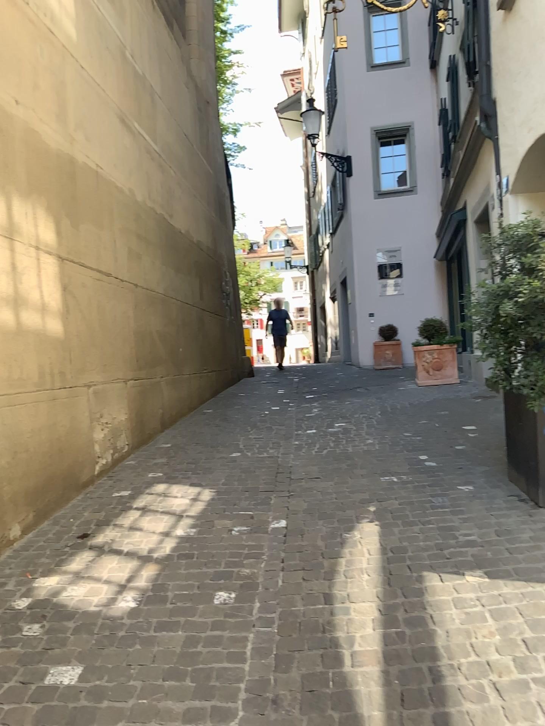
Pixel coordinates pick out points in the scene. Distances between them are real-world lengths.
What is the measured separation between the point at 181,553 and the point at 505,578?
1545mm

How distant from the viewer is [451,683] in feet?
6.34

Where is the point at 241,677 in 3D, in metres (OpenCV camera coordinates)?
(-0.11, 1.09, 2.08)

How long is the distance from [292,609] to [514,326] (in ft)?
6.45

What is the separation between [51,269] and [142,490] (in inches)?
63.0

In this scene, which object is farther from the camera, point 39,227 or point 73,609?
point 39,227

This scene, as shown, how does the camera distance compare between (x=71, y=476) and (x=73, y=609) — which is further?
(x=71, y=476)

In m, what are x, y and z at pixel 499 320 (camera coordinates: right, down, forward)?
(1.29, -0.23, 3.48)

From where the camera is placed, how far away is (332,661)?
6.97ft

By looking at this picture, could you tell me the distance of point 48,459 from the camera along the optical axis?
12.4ft

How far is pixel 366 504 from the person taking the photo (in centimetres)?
364

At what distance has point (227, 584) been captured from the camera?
2754 mm

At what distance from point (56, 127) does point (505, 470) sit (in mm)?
3916

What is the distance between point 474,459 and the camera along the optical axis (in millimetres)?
4398

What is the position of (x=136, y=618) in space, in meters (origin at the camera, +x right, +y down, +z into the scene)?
(-0.56, 1.05, 2.48)

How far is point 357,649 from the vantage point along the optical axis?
85.5 inches

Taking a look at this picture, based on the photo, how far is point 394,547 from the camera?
117 inches

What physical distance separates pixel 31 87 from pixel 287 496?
3.12 metres

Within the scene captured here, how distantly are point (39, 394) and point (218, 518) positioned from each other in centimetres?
134

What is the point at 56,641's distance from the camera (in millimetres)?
2336
